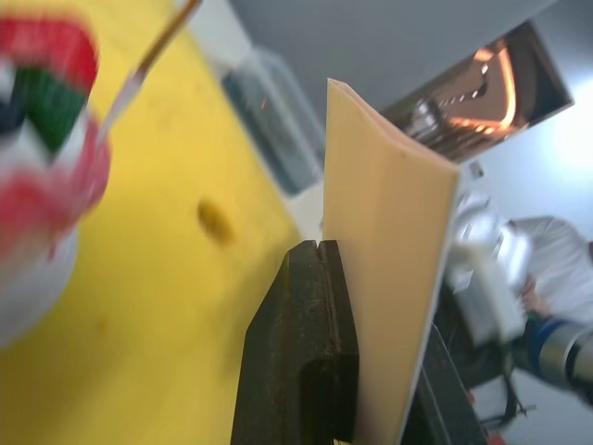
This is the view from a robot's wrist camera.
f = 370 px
Depth comparison of the point at (x=200, y=243) and the point at (x=238, y=93): the farther is the point at (x=238, y=93).
The distance between the lens and the point at (x=197, y=306) is 9 inches.
Of the point at (x=258, y=207) and the point at (x=32, y=197), nearest the camera position is the point at (x=32, y=197).
The camera depth at the point at (x=54, y=108) is 4 inches.
Seen from the camera, the point at (x=69, y=250) lies at a depth of 6 inches.
